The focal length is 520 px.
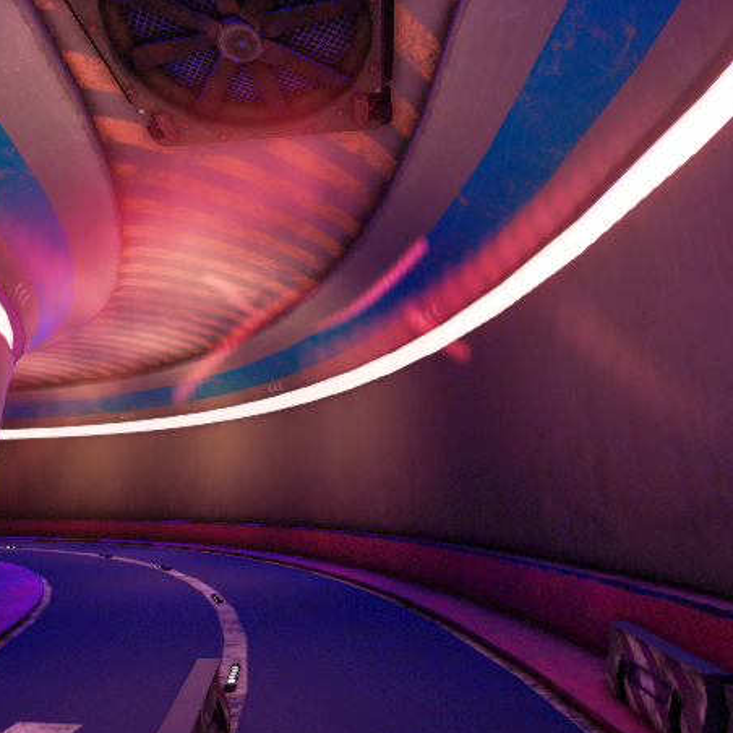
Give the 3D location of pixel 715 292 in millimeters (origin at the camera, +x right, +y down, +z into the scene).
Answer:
(5071, -1140, 8053)

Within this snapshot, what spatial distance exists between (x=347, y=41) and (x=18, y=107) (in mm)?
7069

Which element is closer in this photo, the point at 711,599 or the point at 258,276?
the point at 711,599

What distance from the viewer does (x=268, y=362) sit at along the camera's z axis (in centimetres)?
2975

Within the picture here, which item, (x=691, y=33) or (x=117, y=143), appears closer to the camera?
(x=691, y=33)

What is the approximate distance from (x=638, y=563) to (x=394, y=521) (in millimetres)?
11798

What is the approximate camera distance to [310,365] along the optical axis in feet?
90.0

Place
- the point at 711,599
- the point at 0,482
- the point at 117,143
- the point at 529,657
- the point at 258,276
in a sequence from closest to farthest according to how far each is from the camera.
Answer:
the point at 711,599 < the point at 529,657 < the point at 117,143 < the point at 258,276 < the point at 0,482

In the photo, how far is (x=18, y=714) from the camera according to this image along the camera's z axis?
7401mm

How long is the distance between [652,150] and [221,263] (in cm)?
1610

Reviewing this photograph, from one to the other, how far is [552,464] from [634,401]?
3.28m

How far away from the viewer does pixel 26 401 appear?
4102 centimetres

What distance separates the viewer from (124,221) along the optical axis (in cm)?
1625

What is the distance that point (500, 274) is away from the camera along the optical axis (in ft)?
47.4

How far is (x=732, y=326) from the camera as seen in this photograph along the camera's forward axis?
25.7 feet

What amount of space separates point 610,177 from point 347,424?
17.3 metres

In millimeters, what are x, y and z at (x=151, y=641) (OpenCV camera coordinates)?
(-4573, 5714, 11244)

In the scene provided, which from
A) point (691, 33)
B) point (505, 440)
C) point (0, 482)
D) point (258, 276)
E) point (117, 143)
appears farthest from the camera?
point (0, 482)

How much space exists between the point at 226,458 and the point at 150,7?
28825 millimetres

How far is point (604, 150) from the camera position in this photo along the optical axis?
31.8ft

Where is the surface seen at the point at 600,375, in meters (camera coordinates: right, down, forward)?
(4.68, 0.10, 11.09)

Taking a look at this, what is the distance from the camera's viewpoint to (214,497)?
111 ft

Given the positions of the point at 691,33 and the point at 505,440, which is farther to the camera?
the point at 505,440
